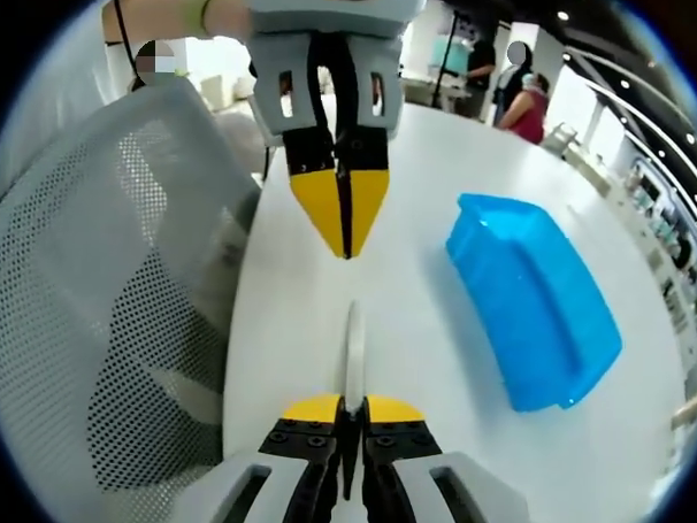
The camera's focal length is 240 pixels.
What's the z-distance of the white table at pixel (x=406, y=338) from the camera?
Approx. 5.8 inches.
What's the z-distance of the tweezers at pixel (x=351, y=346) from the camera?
Approx. 5.4 inches.
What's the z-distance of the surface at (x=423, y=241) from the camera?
Approx. 8.1 inches.
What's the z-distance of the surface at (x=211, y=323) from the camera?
Approx. 5.9 inches.
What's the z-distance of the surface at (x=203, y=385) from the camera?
Approx. 4.9 inches.
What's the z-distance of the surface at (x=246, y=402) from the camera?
Approx. 4.3 inches.
